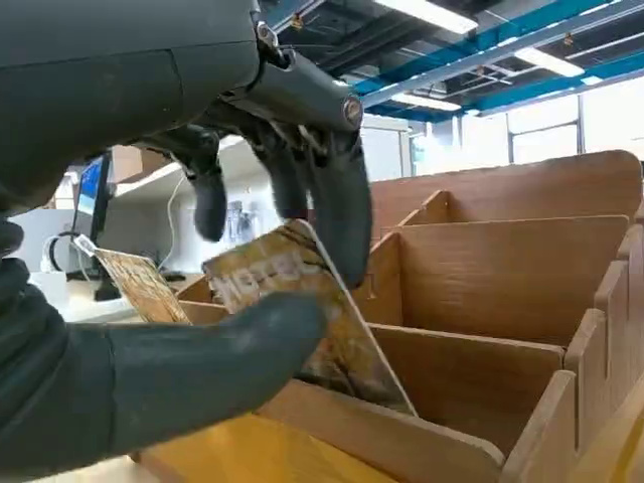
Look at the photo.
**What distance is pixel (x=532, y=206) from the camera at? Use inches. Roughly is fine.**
Around 8 inches.

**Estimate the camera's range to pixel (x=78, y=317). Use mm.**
Around 564 millimeters.

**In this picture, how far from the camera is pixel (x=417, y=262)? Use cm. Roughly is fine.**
Around 21 centimeters.

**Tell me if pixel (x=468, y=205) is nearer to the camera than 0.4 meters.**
Yes.

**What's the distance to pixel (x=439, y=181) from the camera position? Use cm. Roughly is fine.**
Around 24 centimeters.

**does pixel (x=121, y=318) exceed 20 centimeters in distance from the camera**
Yes.

